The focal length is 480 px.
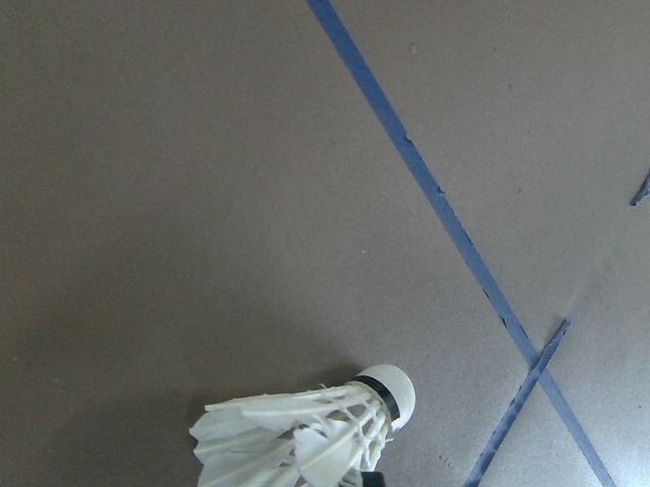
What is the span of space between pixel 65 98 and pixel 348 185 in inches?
4.89

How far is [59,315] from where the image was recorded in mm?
170

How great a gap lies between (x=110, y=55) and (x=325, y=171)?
0.101 meters

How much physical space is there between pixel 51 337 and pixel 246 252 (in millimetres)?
79

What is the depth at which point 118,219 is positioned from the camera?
0.589 ft

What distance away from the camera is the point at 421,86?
257 millimetres

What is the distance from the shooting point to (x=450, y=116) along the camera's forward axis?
267 millimetres

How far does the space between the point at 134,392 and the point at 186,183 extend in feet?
0.276

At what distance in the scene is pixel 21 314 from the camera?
0.164 meters

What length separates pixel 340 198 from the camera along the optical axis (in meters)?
0.231

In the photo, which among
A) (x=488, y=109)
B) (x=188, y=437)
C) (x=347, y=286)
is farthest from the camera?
(x=488, y=109)

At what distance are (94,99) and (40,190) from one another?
0.038 meters

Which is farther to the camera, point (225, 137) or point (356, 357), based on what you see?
point (356, 357)

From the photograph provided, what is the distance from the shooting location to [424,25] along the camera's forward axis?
255mm

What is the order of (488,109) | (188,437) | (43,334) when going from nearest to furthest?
1. (43,334)
2. (188,437)
3. (488,109)

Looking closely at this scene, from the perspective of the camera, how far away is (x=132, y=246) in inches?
7.18

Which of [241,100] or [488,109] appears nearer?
[241,100]

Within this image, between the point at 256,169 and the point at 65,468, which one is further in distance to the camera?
the point at 256,169

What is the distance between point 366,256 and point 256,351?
0.071m

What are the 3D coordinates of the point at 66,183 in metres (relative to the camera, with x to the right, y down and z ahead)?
(-0.092, -0.025, 0.170)

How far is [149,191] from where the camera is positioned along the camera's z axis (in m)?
0.185

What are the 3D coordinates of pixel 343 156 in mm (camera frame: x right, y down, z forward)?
(10, -47, 233)

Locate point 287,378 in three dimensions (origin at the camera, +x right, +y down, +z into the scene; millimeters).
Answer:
(-16, 57, 217)
